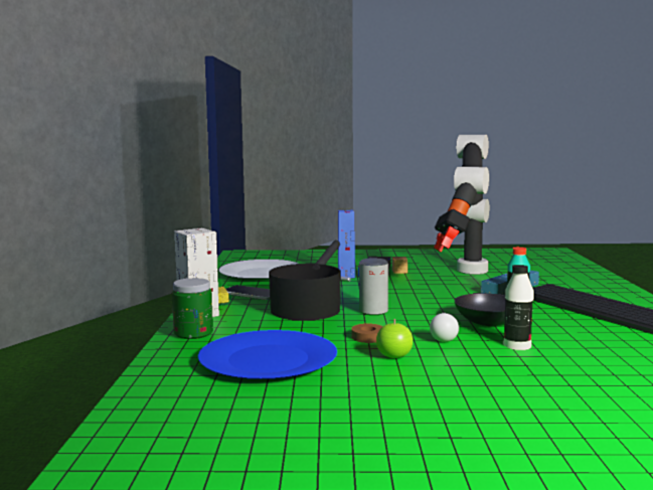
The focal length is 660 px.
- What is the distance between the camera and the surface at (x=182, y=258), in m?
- 1.50 m
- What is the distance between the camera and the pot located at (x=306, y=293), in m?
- 1.48 m
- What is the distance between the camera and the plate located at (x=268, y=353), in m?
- 1.28 m
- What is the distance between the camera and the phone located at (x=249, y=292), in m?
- 1.71 m
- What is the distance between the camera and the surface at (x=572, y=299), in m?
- 1.60 m
